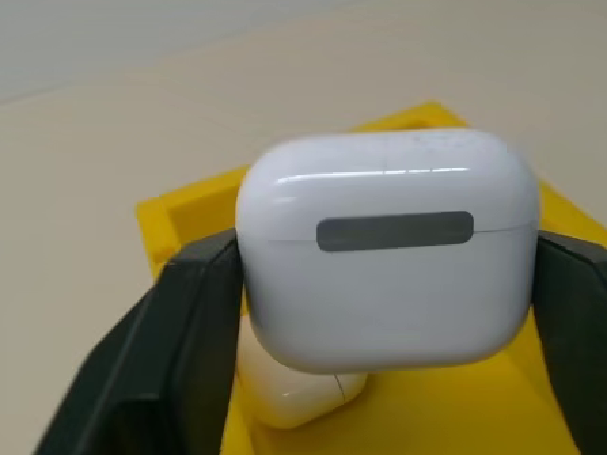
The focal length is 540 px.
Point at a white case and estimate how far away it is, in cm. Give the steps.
Position in the image: (389, 242)
Edges: (242, 259), (535, 243)
Span in pixels = sqrt((535 - 242)**2 + (259 - 243)**2) = 293 px
Real span ~ 4.9 cm
Distance from the camera = focal length * real span / span in pixels = 540 * 4.9 / 293 = 9.0 cm
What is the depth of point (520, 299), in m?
0.091
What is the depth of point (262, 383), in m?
0.174
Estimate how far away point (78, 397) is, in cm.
6.2
